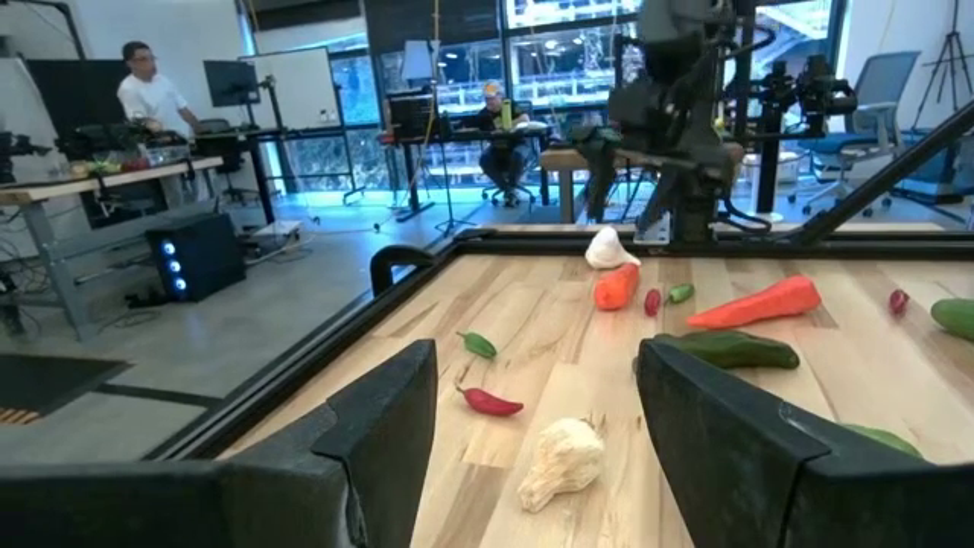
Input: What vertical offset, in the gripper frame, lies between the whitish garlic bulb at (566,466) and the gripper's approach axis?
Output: To line the gripper up with the whitish garlic bulb at (566,466) in its own frame, it must move 159 mm down.
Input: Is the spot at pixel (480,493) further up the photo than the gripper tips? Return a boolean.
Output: False.
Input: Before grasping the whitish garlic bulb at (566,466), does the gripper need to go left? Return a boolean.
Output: False
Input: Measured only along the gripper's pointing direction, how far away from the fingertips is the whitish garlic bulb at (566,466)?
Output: Ignoring sideways offset, the whitish garlic bulb at (566,466) is ahead of the fingertips along the approach axis by 152 mm.
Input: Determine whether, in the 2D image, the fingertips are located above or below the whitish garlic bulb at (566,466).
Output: In the 2D image, the fingertips are above the whitish garlic bulb at (566,466).
